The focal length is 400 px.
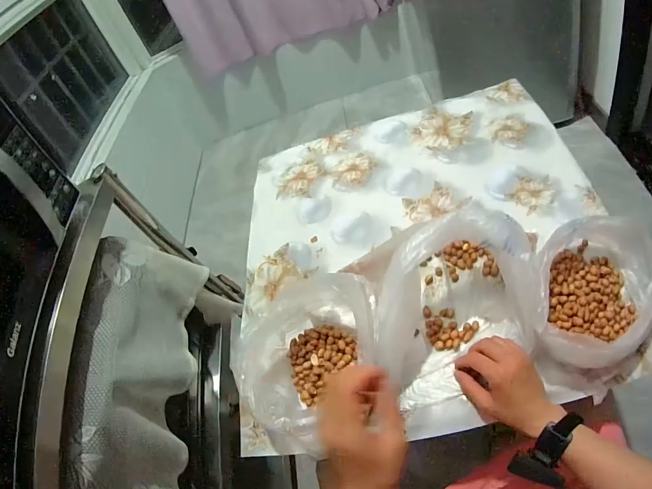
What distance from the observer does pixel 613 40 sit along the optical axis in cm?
92.1

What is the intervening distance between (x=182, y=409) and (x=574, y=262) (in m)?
0.738

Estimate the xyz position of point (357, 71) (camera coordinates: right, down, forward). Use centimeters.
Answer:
(12.9, -80.0, 170.9)

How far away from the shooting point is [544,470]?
35.9 cm

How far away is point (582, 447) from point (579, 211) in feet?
1.213

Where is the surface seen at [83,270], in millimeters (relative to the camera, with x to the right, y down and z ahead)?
(-373, 37, 520)

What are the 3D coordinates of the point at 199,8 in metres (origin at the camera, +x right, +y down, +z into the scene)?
(-0.561, -0.974, 1.386)

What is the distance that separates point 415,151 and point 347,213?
177 mm

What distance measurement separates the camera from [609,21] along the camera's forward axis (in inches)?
35.06

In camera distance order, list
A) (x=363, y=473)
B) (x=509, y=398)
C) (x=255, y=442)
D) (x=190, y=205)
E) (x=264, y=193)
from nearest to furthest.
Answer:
(x=363, y=473)
(x=509, y=398)
(x=255, y=442)
(x=264, y=193)
(x=190, y=205)

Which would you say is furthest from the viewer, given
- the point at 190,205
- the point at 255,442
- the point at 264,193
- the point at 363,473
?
the point at 190,205

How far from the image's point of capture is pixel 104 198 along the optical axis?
58.5 cm

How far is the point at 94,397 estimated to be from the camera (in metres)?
0.455

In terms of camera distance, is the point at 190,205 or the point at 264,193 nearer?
the point at 264,193

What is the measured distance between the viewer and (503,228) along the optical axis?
0.404 meters

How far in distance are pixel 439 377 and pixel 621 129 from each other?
4.229 ft

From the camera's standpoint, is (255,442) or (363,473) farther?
(255,442)

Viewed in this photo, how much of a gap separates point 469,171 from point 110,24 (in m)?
1.783

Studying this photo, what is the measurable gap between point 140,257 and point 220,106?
137.0cm

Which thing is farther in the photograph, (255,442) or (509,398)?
(255,442)

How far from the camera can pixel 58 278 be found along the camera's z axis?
1.509 ft

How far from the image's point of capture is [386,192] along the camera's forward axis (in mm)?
677

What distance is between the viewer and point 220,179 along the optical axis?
1.932 meters
